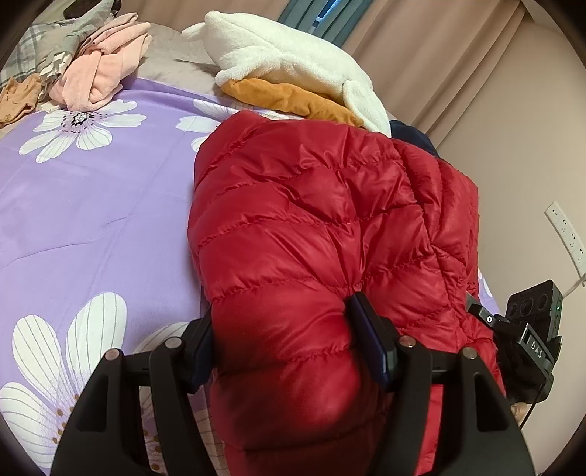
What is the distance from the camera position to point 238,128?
0.162m

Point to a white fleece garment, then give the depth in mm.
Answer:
(288,61), 332 mm

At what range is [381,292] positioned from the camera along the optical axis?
0.122m

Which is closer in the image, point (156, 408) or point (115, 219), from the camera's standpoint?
point (156, 408)

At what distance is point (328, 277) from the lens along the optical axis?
0.118 m

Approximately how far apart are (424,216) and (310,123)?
100mm

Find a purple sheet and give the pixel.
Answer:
(89, 212)

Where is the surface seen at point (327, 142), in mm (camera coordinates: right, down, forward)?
(23, -63, 140)

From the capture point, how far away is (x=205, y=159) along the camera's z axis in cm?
16.8

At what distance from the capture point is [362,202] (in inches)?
5.36

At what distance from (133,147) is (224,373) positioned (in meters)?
0.307

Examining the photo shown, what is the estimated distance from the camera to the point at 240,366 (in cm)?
9.2

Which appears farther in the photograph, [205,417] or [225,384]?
[205,417]

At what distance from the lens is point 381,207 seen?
0.135 meters

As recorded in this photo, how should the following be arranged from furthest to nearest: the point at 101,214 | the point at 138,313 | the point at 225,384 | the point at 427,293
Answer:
the point at 101,214 > the point at 138,313 > the point at 427,293 > the point at 225,384

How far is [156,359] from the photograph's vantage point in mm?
63

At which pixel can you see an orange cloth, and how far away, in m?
(288,96), 0.361 m

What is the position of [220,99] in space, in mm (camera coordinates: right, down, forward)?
(-136, -261, 352)

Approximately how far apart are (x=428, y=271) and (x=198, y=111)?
43.1 cm

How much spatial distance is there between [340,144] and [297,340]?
0.399ft

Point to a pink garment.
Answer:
[104,78]
